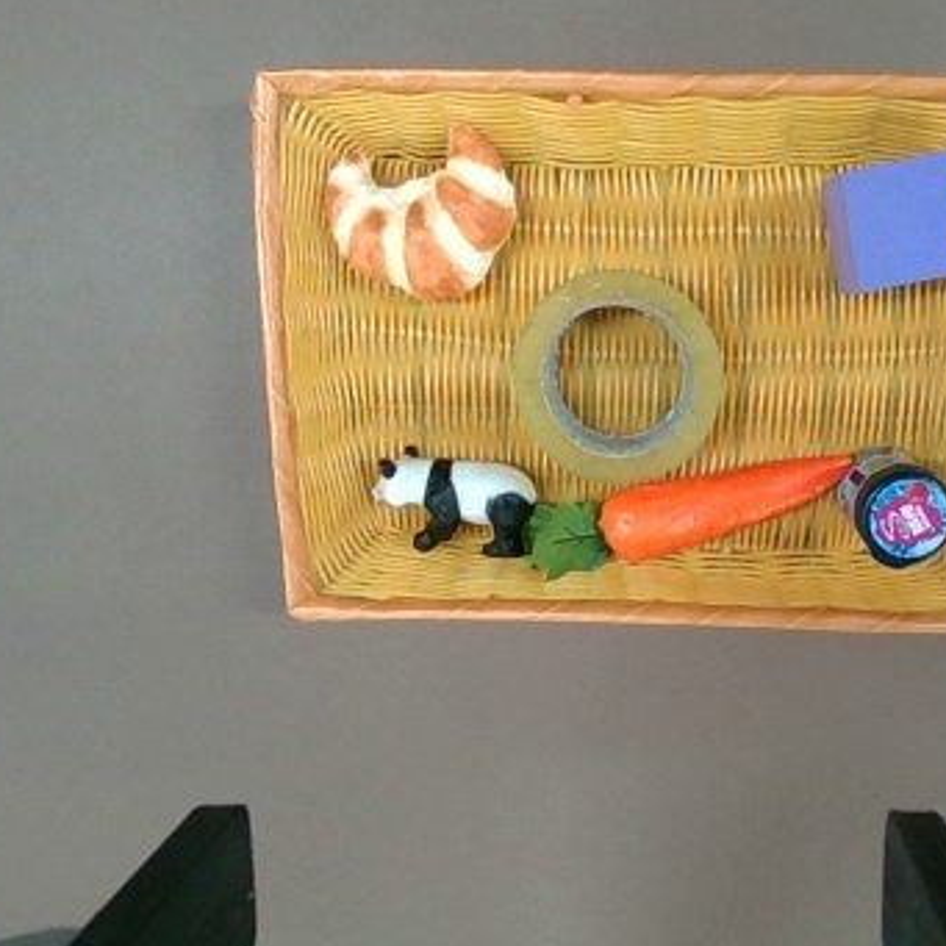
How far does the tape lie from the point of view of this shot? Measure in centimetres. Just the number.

58.3

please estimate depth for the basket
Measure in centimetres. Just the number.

59.7

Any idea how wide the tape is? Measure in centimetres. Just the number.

11.0

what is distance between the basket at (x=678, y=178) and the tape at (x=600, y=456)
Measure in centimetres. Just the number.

16.1

